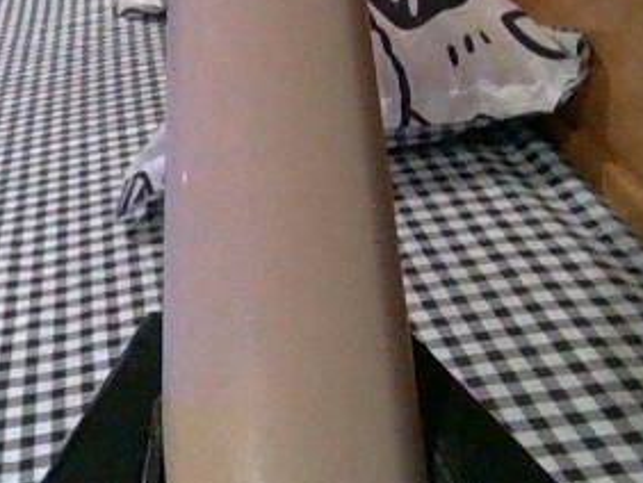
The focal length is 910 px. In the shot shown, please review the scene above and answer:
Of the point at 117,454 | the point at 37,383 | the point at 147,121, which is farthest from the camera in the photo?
the point at 147,121

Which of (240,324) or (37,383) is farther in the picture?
(37,383)

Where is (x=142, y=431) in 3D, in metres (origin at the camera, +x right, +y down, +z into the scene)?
(-0.016, 0.017, 0.083)

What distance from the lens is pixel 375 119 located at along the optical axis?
0.317 feet

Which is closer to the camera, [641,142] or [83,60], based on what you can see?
[641,142]

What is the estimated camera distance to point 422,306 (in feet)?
2.242

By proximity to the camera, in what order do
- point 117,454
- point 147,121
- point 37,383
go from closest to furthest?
point 117,454 < point 37,383 < point 147,121

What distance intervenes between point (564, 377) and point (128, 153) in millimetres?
499

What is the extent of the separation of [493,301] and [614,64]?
0.209 meters

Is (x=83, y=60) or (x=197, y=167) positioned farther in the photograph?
(x=83, y=60)

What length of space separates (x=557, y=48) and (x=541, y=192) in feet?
0.394

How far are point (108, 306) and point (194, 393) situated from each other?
0.658m

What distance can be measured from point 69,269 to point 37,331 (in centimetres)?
8.1

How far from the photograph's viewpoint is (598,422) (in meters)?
0.587

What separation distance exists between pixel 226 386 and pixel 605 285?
0.642 meters

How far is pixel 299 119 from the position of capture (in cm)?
9.1

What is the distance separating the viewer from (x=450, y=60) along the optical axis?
78.6 cm

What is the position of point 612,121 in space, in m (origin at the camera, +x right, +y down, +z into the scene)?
(0.227, -0.096, 0.748)

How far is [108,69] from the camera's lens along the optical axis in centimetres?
111.4

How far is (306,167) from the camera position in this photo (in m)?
0.089

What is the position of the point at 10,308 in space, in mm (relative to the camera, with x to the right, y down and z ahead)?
(-255, 56, 726)

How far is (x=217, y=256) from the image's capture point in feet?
0.284

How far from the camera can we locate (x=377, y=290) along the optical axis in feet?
0.287
